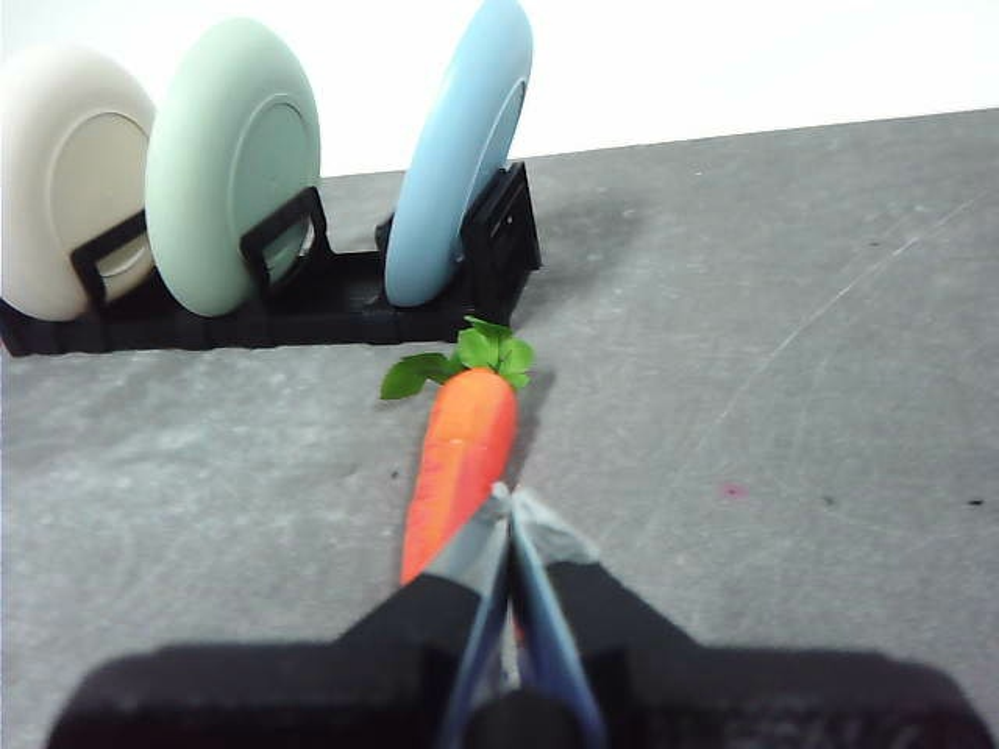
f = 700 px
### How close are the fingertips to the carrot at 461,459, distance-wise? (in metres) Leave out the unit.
0.171

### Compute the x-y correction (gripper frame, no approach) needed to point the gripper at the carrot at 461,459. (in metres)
left by 0.021 / down by 0.072

